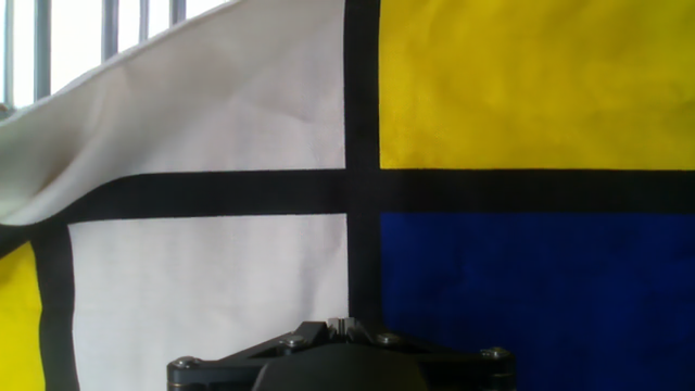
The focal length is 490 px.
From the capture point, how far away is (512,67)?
0.292 m

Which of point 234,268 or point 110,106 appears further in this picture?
point 234,268

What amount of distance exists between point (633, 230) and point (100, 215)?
32.2 cm

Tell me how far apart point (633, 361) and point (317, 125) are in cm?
24.2

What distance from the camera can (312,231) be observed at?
0.298m

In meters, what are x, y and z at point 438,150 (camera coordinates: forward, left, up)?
(0.295, -0.053, 0.025)

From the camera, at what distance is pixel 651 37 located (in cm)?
29.0

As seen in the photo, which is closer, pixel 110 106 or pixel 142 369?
pixel 110 106

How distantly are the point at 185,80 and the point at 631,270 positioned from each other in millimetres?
287

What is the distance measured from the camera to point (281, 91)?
0.292m

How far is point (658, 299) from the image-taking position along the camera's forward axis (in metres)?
0.301

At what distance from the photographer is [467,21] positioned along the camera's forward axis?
0.289 m

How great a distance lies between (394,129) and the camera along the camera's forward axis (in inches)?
11.58

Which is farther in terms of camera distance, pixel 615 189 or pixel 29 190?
pixel 615 189

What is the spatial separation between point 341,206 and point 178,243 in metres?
0.101

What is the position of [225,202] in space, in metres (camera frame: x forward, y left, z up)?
(0.297, 0.076, -0.007)

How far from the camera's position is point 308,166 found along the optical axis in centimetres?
29.6

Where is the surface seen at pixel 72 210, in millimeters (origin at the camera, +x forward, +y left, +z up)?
(295, 167, -11)

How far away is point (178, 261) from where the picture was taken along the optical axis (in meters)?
0.298

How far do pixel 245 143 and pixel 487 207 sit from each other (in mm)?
151

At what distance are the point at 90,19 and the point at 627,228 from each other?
34.3 cm
